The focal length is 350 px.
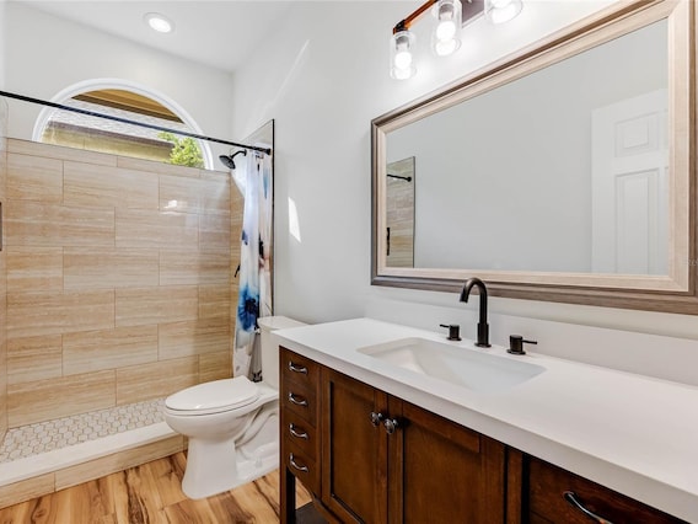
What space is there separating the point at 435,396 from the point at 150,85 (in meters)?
3.13

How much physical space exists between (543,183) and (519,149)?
15 centimetres

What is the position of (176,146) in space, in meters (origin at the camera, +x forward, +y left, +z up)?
(2.86, 1.46, 0.97)

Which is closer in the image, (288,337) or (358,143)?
(288,337)

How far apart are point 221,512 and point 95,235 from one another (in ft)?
6.59

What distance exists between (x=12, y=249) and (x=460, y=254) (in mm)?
2698

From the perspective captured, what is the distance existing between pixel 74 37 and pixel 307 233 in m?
2.24

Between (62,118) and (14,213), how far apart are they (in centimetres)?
81

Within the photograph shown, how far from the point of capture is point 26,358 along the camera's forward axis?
2176 millimetres

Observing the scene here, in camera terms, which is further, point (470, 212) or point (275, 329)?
point (275, 329)

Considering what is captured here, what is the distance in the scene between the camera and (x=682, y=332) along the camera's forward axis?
85 centimetres

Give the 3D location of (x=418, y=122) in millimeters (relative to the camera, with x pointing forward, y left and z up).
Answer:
(1458, -288, 582)

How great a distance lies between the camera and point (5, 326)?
82.4 inches

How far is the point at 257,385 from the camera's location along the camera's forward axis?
2081 mm

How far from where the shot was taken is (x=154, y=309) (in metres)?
2.65

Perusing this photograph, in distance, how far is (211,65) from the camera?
116 inches

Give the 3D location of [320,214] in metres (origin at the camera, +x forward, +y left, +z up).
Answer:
(2.00, 0.17, 0.27)

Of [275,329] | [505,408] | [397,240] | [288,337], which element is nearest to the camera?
[505,408]

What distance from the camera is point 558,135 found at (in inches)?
42.5

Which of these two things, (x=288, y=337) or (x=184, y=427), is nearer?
(x=288, y=337)

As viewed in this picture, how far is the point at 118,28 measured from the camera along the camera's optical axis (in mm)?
2452

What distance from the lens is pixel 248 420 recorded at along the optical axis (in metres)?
1.92

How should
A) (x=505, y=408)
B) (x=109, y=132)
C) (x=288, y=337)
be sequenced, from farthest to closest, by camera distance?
(x=109, y=132) → (x=288, y=337) → (x=505, y=408)
